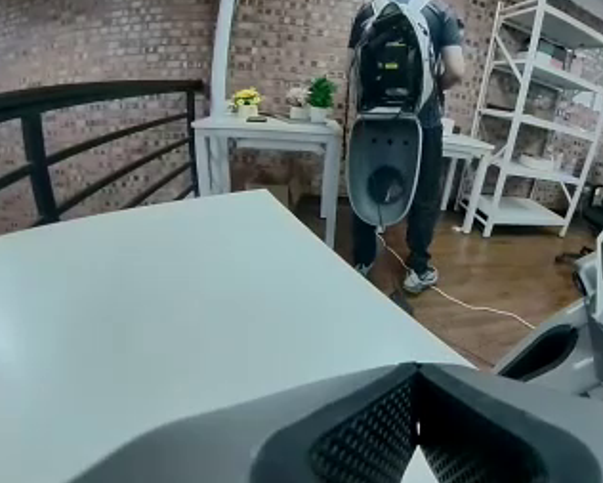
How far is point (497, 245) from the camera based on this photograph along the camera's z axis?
188.8 centimetres

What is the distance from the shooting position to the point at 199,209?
0.523 meters

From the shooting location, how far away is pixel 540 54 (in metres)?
1.342

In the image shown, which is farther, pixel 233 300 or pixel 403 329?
pixel 233 300

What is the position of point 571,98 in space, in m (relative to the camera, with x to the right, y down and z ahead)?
(2.578, -1.512, 1.828)

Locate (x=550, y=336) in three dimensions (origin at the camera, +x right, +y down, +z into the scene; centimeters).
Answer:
(15.4, 6.7, 13.4)

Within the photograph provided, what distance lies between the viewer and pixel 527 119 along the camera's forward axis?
1.555 meters

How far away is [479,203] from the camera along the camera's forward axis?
2.168 m

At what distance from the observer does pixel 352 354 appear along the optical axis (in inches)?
9.55

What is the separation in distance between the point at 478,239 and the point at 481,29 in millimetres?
1875

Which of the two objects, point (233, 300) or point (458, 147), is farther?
point (458, 147)

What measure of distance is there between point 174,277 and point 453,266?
5.706ft

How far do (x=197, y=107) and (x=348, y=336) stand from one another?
2.493 meters

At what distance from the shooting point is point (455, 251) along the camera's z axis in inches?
72.85

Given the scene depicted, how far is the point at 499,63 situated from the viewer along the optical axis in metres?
1.782

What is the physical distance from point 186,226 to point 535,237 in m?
2.684

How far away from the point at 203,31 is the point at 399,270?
7.469ft

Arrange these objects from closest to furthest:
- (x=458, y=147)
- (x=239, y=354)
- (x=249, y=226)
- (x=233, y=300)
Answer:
(x=239, y=354)
(x=233, y=300)
(x=249, y=226)
(x=458, y=147)

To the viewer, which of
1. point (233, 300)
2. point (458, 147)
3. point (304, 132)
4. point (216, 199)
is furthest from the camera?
point (458, 147)

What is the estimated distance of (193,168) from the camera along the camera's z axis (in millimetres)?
2336

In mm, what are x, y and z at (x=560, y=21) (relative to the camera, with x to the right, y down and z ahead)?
(1716, -1683, 1190)

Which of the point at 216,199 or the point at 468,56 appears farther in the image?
the point at 468,56

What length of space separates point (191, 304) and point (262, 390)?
13.1 centimetres
